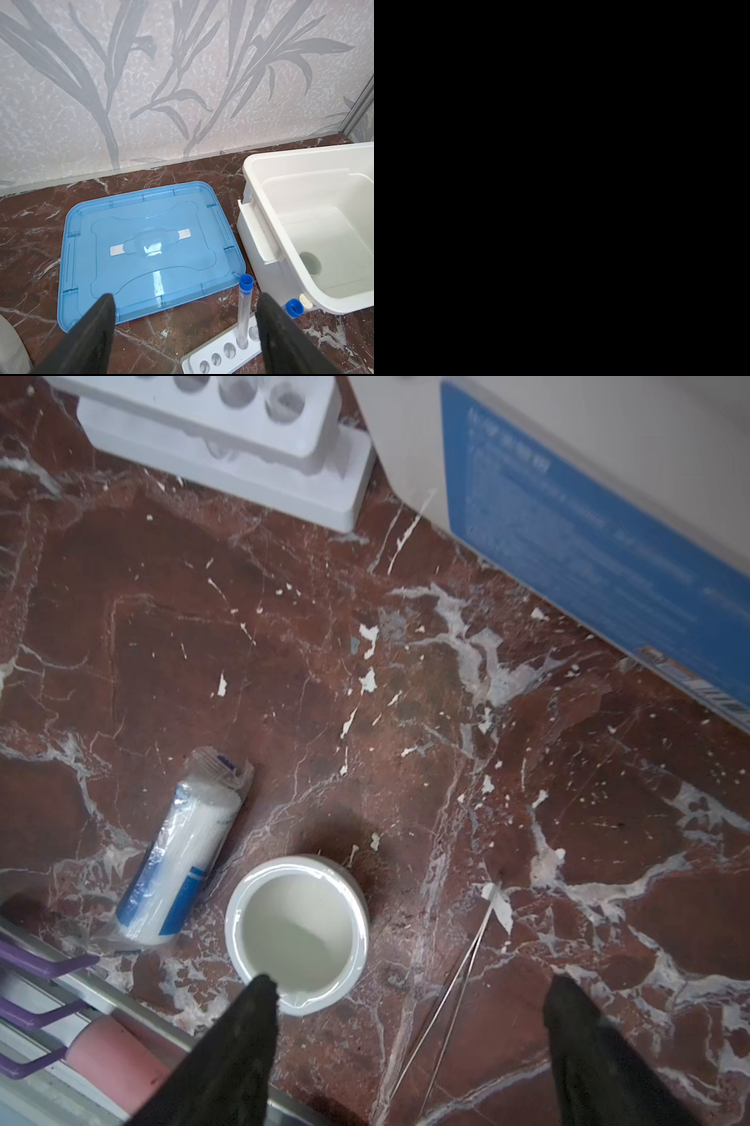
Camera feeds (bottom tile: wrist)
[INFO] the small white cup at column 295, row 931 distance along gripper axis: 10.3 centimeters
[INFO] the small white cup at column 295, row 931 lateral side: Left
